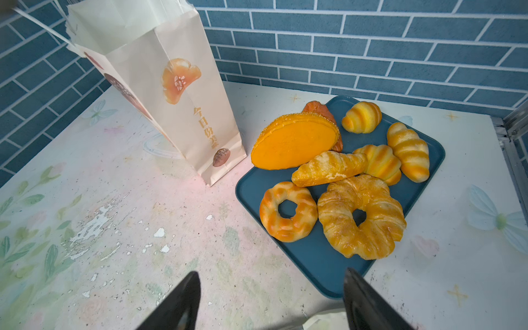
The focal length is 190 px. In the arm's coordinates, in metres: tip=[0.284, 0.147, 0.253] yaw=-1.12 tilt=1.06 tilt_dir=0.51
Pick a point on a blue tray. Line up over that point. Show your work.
Blue tray: pixel (314, 263)
Spot straight below the gripper: (283, 297)
Error right in the picture ≈ 0.054 m
Error up in the picture ≈ 0.045 m
Picture right, in the arm's axes = (cos(yaw), sin(yaw)) = (cos(-1.12), sin(-1.12)) = (0.436, -0.900)
Picture up, in the arm's axes = (-sin(yaw), cos(yaw)) = (0.900, 0.436)
Move = error right × picture right + error up × picture up = 0.054 × (0.436, -0.900) + 0.045 × (0.900, 0.436) = (0.064, -0.029) m
Target = tip + move = (0.284, 0.147) + (0.064, -0.029) = (0.348, 0.118) m
Distance to move = √(0.064² + (-0.029)²) = 0.070 m
Already lined up (within 0.02 m)? 0.070 ≥ 0.02, so no
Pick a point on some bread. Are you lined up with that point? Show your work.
Bread: pixel (361, 217)
Spot straight below the gripper: (283, 297)
Error right in the picture ≈ 0.148 m
Error up in the picture ≈ 0.114 m
Picture right, in the arm's axes = (cos(yaw), sin(yaw)) = (cos(-1.12), sin(-1.12)) = (0.436, -0.900)
Picture up, in the arm's axes = (-sin(yaw), cos(yaw)) = (0.900, 0.436)
Move = error right × picture right + error up × picture up = 0.148 × (0.436, -0.900) + 0.114 × (0.900, 0.436) = (0.167, -0.083) m
Target = tip + move = (0.284, 0.147) + (0.167, -0.083) = (0.451, 0.064) m
Distance to move = √(0.167² + (-0.083)²) = 0.186 m
Lined up (within 0.02 m)? 0.186 ≥ 0.02, so no
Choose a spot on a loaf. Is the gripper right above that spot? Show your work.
Loaf: pixel (294, 143)
Spot straight below the gripper: (283, 297)
Error right in the picture ≈ 0.038 m
Error up in the picture ≈ 0.236 m
Picture right, in the arm's axes = (cos(yaw), sin(yaw)) = (cos(-1.12), sin(-1.12)) = (0.436, -0.900)
Picture up, in the arm's axes = (-sin(yaw), cos(yaw)) = (0.900, 0.436)
Move = error right × picture right + error up × picture up = 0.038 × (0.436, -0.900) + 0.236 × (0.900, 0.436) = (0.229, 0.069) m
Target = tip + move = (0.284, 0.147) + (0.229, 0.069) = (0.513, 0.216) m
Distance to move = √(0.229² + 0.069²) = 0.239 m
Lined up (within 0.02 m)? 0.239 ≥ 0.02, so no
